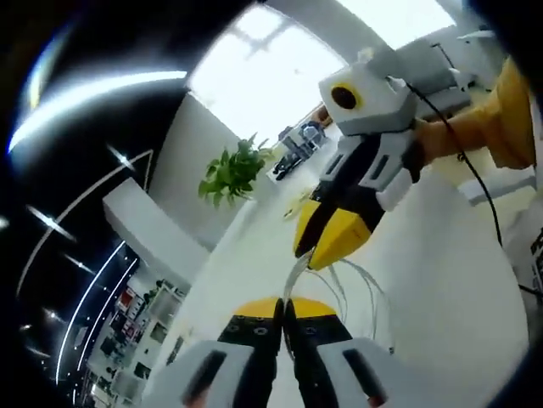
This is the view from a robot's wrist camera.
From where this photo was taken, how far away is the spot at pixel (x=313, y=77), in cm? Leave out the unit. 161.5
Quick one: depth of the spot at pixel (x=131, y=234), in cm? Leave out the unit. 195.2
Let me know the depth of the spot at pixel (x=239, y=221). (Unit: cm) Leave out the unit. 109.0
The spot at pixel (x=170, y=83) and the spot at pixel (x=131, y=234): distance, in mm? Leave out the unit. 2231
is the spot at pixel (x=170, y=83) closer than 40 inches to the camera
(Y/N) N.
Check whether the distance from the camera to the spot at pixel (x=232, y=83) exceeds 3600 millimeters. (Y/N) N.
